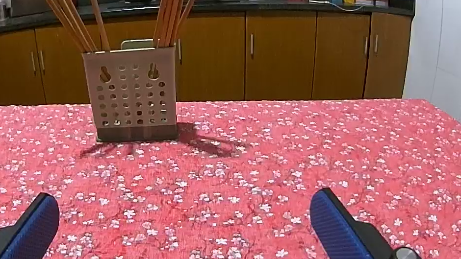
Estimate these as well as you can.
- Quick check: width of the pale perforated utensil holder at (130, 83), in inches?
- Maybe 5.0 inches.
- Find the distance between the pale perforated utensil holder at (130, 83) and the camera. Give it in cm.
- 42.6 centimeters, roughly.
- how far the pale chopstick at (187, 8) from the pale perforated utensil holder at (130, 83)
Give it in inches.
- It's about 5.2 inches.
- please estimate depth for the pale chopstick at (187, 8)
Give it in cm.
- It's roughly 38.4 centimeters from the lens.
